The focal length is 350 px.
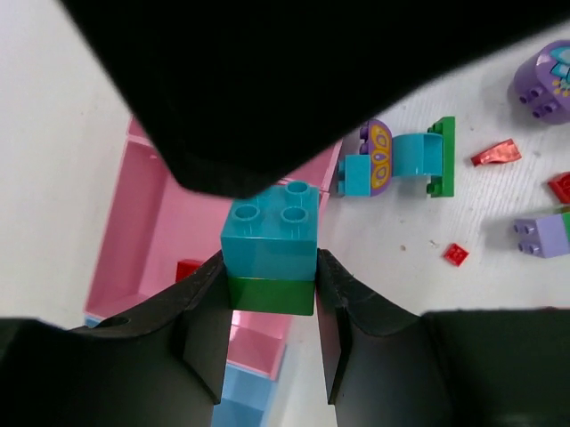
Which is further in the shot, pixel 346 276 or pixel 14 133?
pixel 14 133

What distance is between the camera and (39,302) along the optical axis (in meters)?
0.37

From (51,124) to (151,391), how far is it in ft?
1.29

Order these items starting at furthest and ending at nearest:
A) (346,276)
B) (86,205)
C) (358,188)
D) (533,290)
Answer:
1. (86,205)
2. (533,290)
3. (358,188)
4. (346,276)

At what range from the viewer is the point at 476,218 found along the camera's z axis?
31.6cm

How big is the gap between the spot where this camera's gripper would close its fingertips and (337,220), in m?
0.19

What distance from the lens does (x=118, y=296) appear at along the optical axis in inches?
12.66

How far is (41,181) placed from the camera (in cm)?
36.3

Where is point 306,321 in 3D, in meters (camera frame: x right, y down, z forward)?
(0.019, 0.099, 0.336)

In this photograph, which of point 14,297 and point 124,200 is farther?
point 14,297

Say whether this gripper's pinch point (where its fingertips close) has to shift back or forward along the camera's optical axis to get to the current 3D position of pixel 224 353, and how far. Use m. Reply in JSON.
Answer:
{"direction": "back", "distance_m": 0.026}

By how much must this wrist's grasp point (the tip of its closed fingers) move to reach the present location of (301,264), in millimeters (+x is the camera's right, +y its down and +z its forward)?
(10, -1, -33)

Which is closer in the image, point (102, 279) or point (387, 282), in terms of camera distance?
point (102, 279)

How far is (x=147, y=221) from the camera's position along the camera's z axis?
336mm

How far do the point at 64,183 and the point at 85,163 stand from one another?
3.2cm

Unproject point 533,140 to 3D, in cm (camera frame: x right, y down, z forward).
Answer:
(22.0, -6.9, 30.9)

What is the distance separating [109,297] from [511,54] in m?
0.42

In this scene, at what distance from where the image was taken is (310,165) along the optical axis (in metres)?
0.33

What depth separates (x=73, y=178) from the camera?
35.9 cm

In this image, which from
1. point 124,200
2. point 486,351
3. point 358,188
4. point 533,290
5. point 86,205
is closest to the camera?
point 486,351

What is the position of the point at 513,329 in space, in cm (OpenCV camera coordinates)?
(2.1, 1.1, 3.3)

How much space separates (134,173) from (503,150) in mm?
317

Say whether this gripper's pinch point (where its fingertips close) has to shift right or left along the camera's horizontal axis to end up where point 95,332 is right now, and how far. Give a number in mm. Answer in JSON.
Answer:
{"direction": "left", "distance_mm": 30}

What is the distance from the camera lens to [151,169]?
317mm

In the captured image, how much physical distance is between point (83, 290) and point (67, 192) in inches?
4.08

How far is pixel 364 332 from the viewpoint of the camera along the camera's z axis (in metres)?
0.06

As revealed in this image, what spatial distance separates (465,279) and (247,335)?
0.682ft
